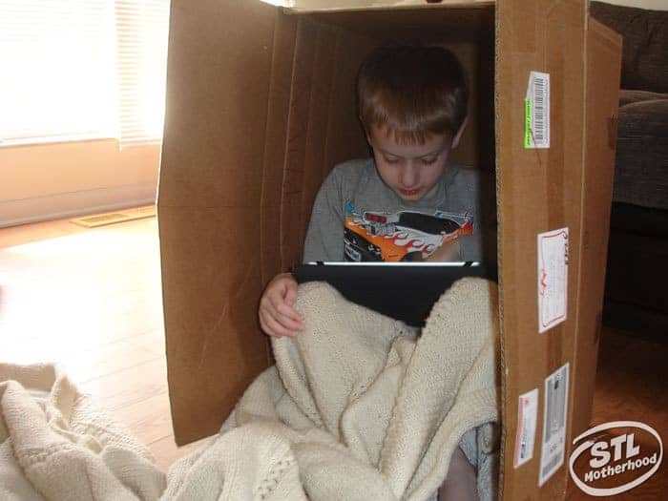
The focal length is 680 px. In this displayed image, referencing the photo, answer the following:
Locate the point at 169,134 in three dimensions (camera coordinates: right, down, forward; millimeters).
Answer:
(-191, -135, 793)

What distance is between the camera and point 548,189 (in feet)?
2.05

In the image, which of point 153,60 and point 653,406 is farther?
point 153,60

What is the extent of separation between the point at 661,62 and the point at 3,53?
2.17 meters

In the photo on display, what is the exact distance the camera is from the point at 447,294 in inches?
31.7

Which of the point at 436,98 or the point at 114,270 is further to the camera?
the point at 114,270

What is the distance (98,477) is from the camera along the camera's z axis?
756mm

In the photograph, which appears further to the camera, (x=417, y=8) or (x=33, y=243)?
(x=33, y=243)

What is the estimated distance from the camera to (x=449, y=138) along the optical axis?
1.01m

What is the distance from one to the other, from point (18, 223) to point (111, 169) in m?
0.45

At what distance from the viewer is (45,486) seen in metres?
0.76

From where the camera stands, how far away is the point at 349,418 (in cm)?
79

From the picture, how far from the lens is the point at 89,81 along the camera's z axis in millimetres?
2783

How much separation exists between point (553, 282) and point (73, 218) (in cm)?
234

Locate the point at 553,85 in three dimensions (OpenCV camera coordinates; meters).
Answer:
(0.20, -0.15, 0.62)

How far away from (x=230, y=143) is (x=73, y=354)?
2.26 feet

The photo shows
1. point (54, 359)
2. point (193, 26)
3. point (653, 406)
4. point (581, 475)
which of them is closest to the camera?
point (193, 26)

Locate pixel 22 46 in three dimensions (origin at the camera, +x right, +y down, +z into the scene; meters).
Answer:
(-1.15, -0.75, 2.53)

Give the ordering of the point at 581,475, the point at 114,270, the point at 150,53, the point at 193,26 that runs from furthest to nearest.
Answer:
the point at 150,53, the point at 114,270, the point at 581,475, the point at 193,26

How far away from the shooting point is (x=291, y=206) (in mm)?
1034

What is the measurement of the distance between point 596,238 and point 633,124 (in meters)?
0.37

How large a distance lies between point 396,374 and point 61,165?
216 cm

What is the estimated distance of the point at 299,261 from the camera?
107cm
